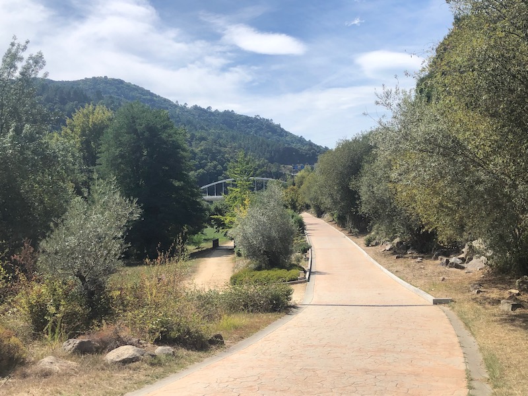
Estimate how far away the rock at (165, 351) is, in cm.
675.8
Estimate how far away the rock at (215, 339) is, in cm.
800.0
